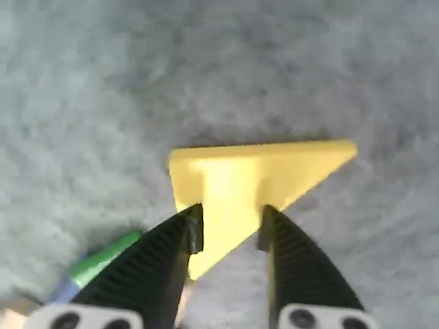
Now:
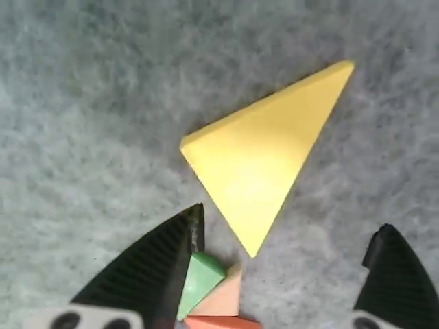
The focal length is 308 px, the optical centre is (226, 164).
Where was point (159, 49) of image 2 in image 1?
[195, 50]
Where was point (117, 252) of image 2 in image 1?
[70, 233]
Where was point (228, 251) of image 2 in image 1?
hidden
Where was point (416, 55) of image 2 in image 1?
[422, 142]
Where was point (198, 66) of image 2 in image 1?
[228, 81]
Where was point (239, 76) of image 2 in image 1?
[262, 104]
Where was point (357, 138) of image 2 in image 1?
[345, 196]
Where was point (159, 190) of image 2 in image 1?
[140, 185]
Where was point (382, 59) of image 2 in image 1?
[394, 135]
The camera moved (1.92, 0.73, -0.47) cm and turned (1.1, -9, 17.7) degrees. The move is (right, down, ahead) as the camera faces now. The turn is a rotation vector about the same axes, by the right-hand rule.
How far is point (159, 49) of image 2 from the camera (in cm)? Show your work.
Match in image 1: (195, 50)
Lens distortion: small
With the camera's turn undone = (195, 50) rotated by (-1.1, 9, -17.7) degrees = (211, 65)
Shift in x = 211 - 159 = 52 px
Pixels from centre = 211 - 226 = -15 px
Depth = (focal length · move right - pixels from centre · move ahead) / shift = (308 · 1.92 - (-15) · (-0.47)) / 52 = (591.36 - 7.05) / 52 = 584.31 / 52 = 11.2 cm
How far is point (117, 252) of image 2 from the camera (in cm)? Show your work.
Match in image 1: (70, 233)
Lens distortion: small
With the camera's turn undone = (70, 233) rotated by (-1.1, 9, -17.7) degrees = (152, 270)
Shift in x = 152 - 117 = 35 px
Pixels from centre = 152 - 226 = -74 px
Depth = (focal length · move right - pixels from centre · move ahead) / shift = (308 · 1.92 - (-74) · (-0.47)) / 35 = (591.36 - 34.78) / 35 = 556.58 / 35 = 15.9 cm
